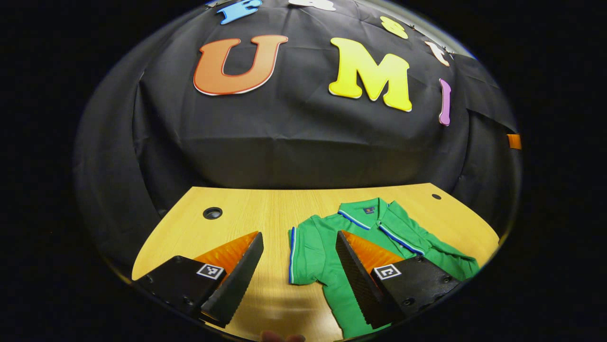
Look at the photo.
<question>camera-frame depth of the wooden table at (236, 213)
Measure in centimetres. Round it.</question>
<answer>It's 33 centimetres away.</answer>
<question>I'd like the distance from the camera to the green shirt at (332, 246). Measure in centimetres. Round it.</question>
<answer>26 centimetres or so.</answer>
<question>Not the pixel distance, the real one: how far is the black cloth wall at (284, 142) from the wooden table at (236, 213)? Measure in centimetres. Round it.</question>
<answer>Estimated: 25 centimetres.</answer>
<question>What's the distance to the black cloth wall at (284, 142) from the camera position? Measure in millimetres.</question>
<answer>That's 417 millimetres.</answer>
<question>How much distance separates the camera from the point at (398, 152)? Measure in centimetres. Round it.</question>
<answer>Depth: 48 centimetres.</answer>
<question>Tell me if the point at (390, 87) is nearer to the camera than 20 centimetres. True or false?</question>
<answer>false</answer>
